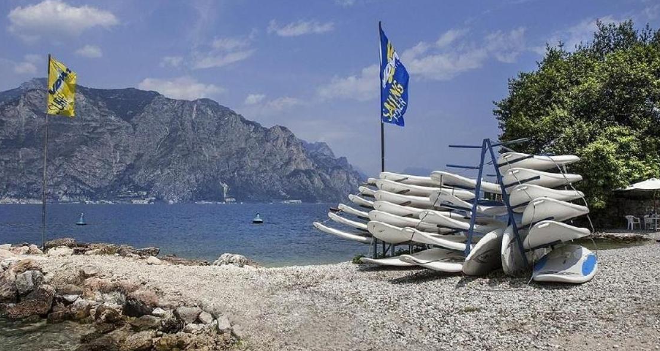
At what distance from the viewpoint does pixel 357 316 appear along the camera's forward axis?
1165 cm

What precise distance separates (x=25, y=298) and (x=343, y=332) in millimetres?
12332

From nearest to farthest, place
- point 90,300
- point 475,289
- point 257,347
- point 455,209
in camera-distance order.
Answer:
point 257,347
point 475,289
point 90,300
point 455,209

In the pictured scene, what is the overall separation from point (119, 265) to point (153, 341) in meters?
9.29

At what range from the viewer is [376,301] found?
41.7 ft

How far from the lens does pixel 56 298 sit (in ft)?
51.9

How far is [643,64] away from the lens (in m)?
28.6

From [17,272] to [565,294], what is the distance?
18.0m

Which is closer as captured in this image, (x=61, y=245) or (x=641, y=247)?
(x=641, y=247)

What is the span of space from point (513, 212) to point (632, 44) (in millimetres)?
29708

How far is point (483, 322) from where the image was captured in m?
10.2

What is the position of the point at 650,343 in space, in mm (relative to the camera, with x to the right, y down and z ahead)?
(5096, 2676, 8057)

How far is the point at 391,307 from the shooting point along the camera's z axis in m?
12.1

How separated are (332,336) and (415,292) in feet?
11.9

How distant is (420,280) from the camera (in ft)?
49.7

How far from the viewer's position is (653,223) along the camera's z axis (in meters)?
24.2

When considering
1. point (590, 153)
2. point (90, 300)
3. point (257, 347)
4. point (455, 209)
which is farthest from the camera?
point (590, 153)

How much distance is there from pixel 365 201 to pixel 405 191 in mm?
2212

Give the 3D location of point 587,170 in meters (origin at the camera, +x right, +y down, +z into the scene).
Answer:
(12.76, -0.24, 25.25)

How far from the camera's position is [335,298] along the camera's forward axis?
44.1 ft

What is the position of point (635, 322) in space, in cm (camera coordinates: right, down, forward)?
(545, 262, 906)

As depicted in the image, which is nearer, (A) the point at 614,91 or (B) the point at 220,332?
(B) the point at 220,332

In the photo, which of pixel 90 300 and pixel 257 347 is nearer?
pixel 257 347
